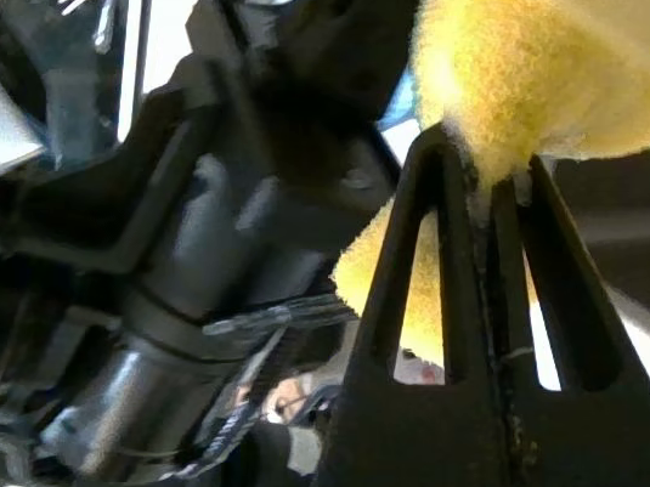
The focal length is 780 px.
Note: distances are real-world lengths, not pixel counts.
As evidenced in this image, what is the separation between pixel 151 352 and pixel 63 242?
0.046m

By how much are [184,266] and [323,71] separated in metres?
0.067

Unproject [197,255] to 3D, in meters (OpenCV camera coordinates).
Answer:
(-0.035, 0.003, 0.222)

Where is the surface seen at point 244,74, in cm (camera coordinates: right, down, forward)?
(-2.2, -4.6, 21.3)

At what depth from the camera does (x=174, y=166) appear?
215 mm

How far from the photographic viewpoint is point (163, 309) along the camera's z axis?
0.235 metres

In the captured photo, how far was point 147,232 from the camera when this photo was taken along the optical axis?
223 millimetres

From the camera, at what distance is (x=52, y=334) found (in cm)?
24.1

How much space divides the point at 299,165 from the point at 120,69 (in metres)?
1.144

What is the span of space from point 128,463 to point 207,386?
40mm

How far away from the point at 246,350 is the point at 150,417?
4.0 cm

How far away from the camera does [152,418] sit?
261 mm

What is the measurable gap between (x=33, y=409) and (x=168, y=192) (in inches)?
3.45

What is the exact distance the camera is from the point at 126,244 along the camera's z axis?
0.729ft

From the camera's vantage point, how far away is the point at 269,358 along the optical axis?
0.257m

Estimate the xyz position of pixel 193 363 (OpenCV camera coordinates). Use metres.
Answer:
(-0.040, 0.036, 0.247)

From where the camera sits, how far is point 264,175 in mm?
192

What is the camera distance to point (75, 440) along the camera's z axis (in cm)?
26.3
